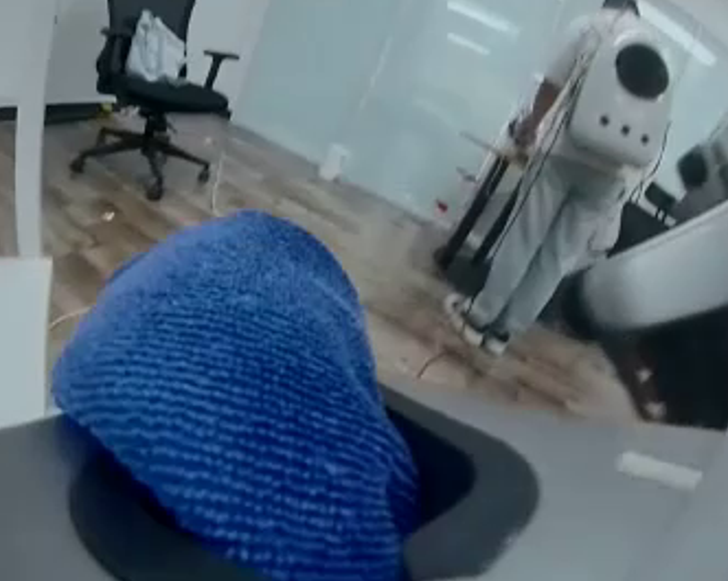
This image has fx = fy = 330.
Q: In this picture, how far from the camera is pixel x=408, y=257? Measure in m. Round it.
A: 1.91
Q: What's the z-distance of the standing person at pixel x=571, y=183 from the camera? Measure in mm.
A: 1106
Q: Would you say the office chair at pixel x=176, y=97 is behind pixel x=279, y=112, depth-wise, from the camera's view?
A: no
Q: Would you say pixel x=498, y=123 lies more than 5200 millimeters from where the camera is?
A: no
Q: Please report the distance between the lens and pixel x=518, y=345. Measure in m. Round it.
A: 1.67
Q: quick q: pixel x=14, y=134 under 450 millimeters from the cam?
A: no
